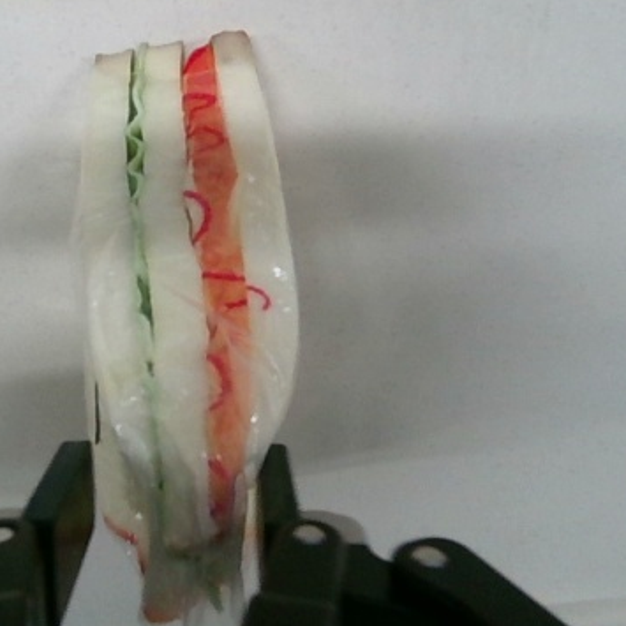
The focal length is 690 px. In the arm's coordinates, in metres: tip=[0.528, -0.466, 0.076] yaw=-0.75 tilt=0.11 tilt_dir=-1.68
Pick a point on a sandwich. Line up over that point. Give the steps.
Sandwich: at (187, 284)
Going straight down, the gripper lands at: (176, 476)
Error right in the picture ≈ 0.004 m
Error up in the picture ≈ 0.046 m
Picture right, in the arm's axes = (cos(yaw), sin(yaw)) = (cos(-0.75), sin(-0.75)) = (0.732, -0.682)
Picture up, in the arm's axes = (-sin(yaw), cos(yaw)) = (0.682, 0.732)
Move = error right × picture right + error up × picture up = 0.004 × (0.732, -0.682) + 0.046 × (0.682, 0.732) = (0.034, 0.031) m
New position = tip + move = (0.528, -0.466) + (0.034, 0.031) = (0.562, -0.435) m
Length of the move = √(0.034² + 0.031²) = 0.046 m
Already lined up (within 0.02 m)? 0.046 ≥ 0.02, so no
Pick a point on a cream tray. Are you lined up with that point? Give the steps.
Cream tray: at (540, 178)
Going straight down, the gripper lands at: (176, 476)
Error right in the picture ≈ 0.123 m
Error up in the picture ≈ 0.060 m
Picture right, in the arm's axes = (cos(yaw), sin(yaw)) = (cos(-0.75), sin(-0.75)) = (0.732, -0.682)
Picture up, in the arm's axes = (-sin(yaw), cos(yaw)) = (0.682, 0.732)
Move = error right × picture right + error up × picture up = 0.123 × (0.732, -0.682) + 0.060 × (0.682, 0.732) = (0.131, -0.040) m
New position = tip + move = (0.528, -0.466) + (0.131, -0.040) = (0.659, -0.506) m
Length of the move = √(0.131² + (-0.040)²) = 0.137 m
Lined up (within 0.02 m)? 0.137 ≥ 0.02, so no
